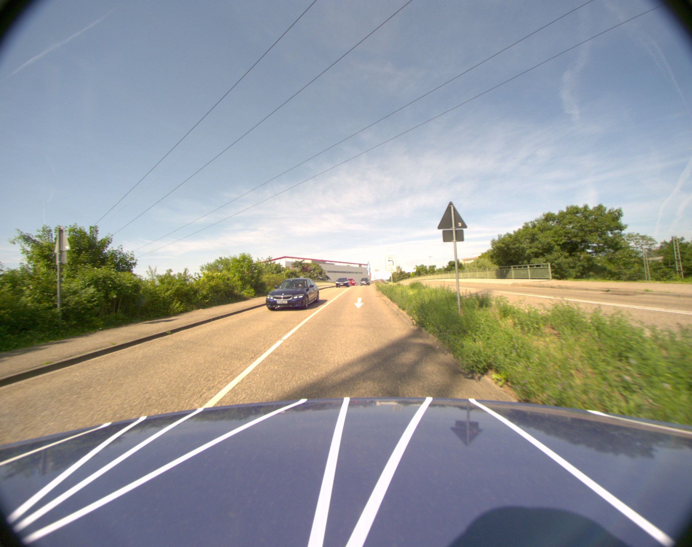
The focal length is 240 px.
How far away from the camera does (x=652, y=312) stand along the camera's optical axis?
6.10 metres

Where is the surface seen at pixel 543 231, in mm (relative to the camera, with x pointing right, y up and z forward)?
(17816, 3750, 21943)

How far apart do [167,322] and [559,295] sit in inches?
619

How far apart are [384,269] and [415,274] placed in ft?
191

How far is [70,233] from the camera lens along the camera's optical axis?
15.1 m

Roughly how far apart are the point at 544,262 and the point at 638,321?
16.7 meters

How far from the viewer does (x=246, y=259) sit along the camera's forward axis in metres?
18.9

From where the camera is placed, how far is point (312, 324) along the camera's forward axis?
820 centimetres

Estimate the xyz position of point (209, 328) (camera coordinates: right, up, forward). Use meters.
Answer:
(-4.61, -1.85, 8.23)

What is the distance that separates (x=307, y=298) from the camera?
11.3 metres

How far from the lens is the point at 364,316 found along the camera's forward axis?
356 inches

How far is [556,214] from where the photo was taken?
2109 centimetres

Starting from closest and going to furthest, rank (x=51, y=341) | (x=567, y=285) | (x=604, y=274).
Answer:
1. (x=51, y=341)
2. (x=567, y=285)
3. (x=604, y=274)

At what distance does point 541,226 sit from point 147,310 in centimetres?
2753

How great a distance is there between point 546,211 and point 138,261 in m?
35.2

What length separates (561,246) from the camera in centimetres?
2097

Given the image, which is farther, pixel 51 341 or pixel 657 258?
pixel 657 258

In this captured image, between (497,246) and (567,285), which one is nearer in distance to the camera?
(567,285)

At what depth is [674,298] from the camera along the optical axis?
8.30 metres

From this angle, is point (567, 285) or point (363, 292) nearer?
point (567, 285)

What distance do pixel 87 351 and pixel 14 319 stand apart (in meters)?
2.15

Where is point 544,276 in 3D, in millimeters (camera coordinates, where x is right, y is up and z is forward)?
(16667, -285, 20429)

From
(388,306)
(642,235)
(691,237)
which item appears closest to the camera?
(388,306)
